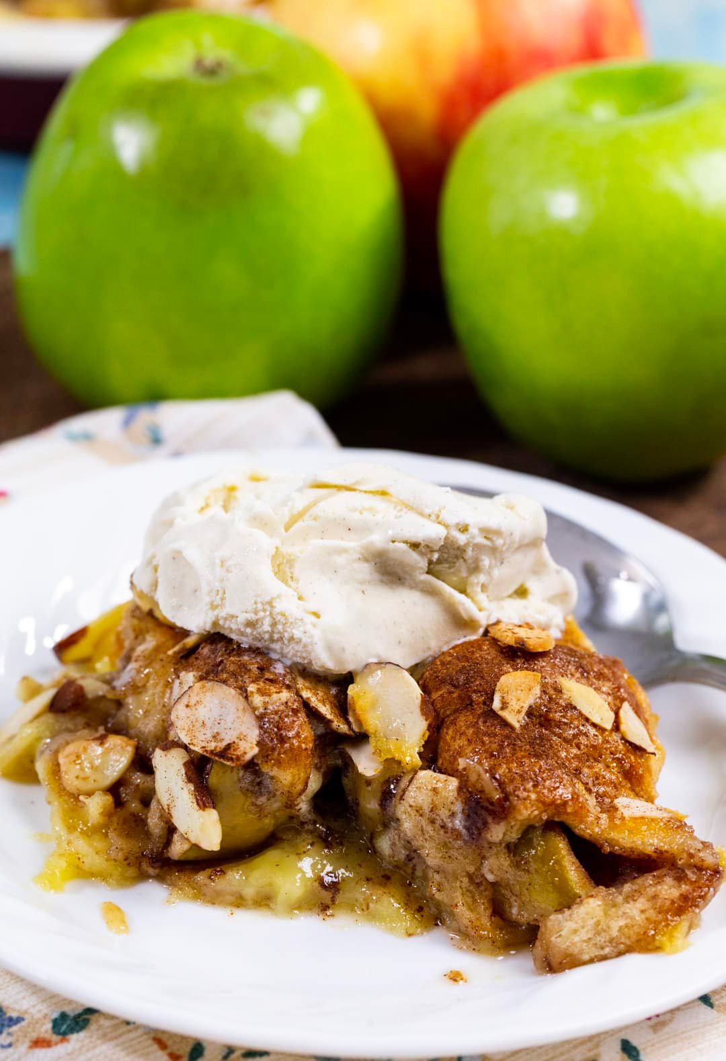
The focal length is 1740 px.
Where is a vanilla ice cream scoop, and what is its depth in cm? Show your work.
Pixel: (349, 565)
Edge pixels: (142, 559), (572, 578)
Size in the image = sqrt((572 - 142)^2 + (578 - 559)^2) = 430 px
Physical size: about 6.3 cm
Distance = focal length * physical size / size in the image = 1740 * 6.3 / 430 = 25.5 cm
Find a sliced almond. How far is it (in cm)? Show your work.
Pixel: (390, 712)
Edge pixels: (368, 663), (414, 766)
Size in the image = sqrt((414 - 368)^2 + (766 - 663)^2) = 113 px
Physical size: about 1.6 cm
Distance = focal length * physical size / size in the image = 1740 * 1.6 / 113 = 24.6 cm
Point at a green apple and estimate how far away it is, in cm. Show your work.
Pixel: (209, 218)
Edge pixels: (110, 400), (304, 44)
Size in the image = sqrt((304 - 110)^2 + (400 - 44)^2) = 405 px
Physical size: about 8.4 cm
Distance = focal length * physical size / size in the image = 1740 * 8.4 / 405 = 36.1 cm
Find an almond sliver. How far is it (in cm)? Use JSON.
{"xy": [521, 637], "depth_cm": 25.0}
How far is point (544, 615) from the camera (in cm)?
26.4
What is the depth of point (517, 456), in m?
0.379
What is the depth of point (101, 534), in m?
0.297
